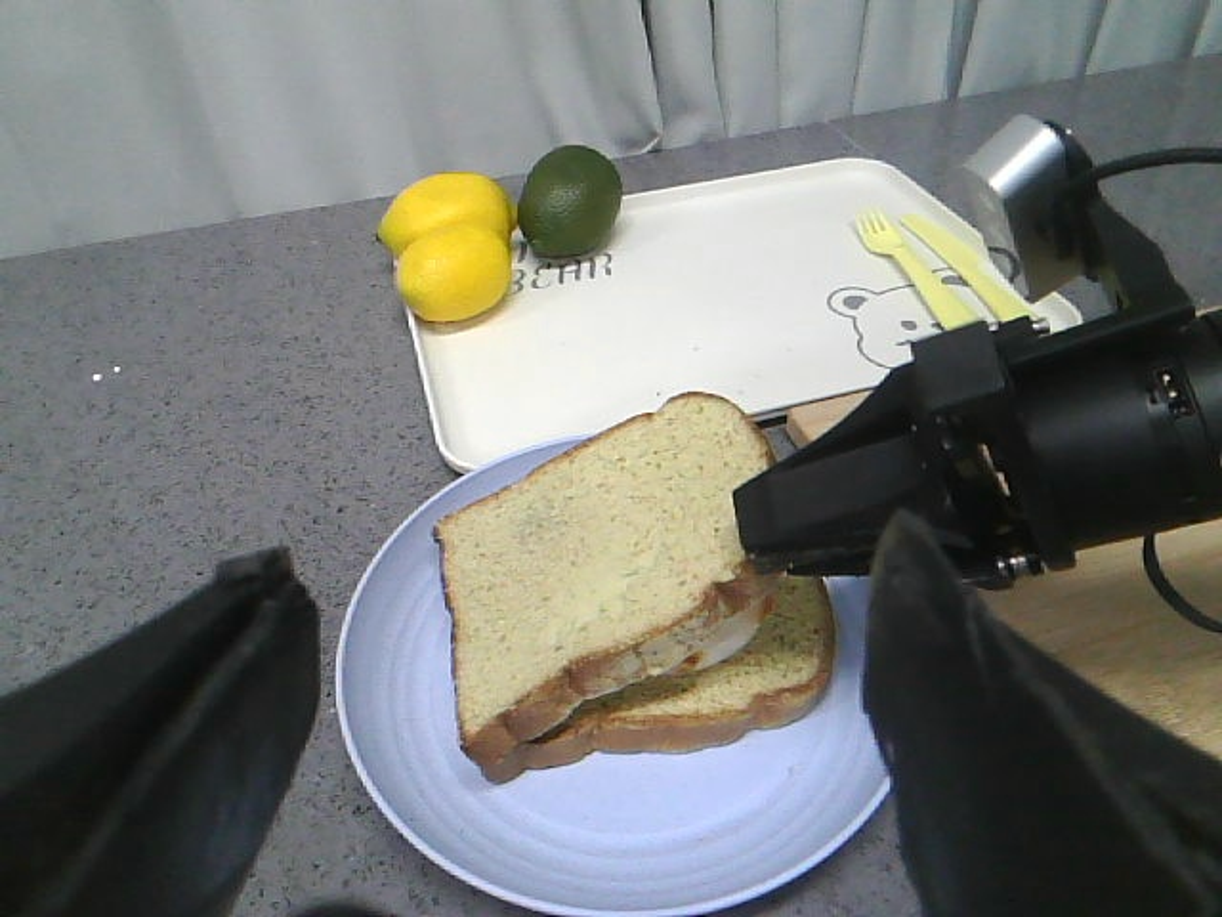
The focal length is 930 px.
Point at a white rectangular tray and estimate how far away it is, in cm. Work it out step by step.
Position in the image: (736, 287)
Edge pixels: (419, 356), (896, 270)
Size in pixels = √((896 − 419)² + (356 − 270)²) = 485 px
Physical size ≈ 31.0 cm
Distance = focal length × physical size / size in pixels = 930 × 31.0 / 485 = 59.4 cm
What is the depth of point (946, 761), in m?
0.09
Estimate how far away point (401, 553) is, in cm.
40.3
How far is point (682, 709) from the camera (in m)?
0.34
